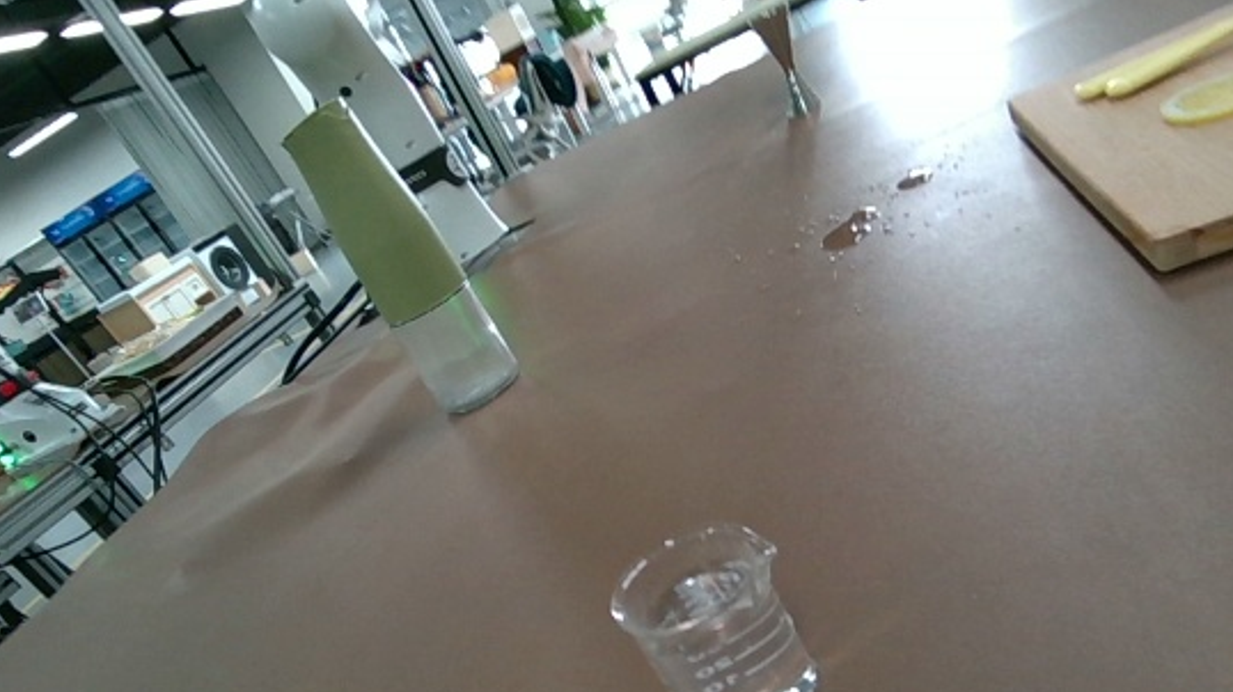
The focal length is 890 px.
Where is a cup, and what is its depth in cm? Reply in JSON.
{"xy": [720, 690], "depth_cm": 27.0}
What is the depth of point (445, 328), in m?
0.666
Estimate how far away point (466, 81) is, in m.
1.741
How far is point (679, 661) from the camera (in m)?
0.270
